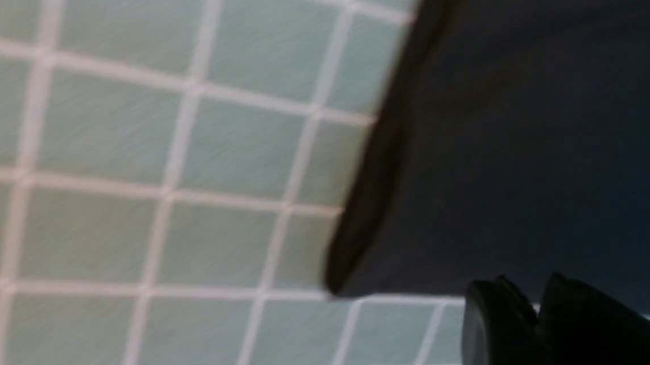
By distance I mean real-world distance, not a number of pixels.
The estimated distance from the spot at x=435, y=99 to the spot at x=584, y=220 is 11.9 centimeters.
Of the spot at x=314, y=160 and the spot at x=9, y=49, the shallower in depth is the spot at x=9, y=49.
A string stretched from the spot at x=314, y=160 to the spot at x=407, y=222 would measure 5.6 centimeters.
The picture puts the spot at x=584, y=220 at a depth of 27.4 centimeters.
